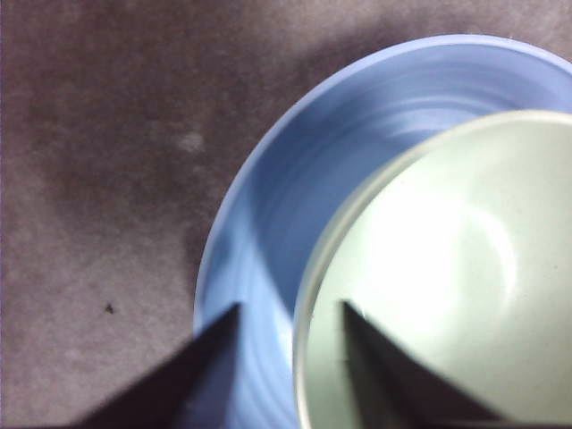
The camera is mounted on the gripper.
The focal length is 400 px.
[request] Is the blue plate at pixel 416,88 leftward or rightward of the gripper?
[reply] right
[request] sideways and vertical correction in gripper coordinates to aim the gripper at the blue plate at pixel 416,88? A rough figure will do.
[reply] 5 cm right, 6 cm up
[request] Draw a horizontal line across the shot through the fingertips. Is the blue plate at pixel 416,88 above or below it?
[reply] above
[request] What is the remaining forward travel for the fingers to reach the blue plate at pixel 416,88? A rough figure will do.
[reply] 6 cm
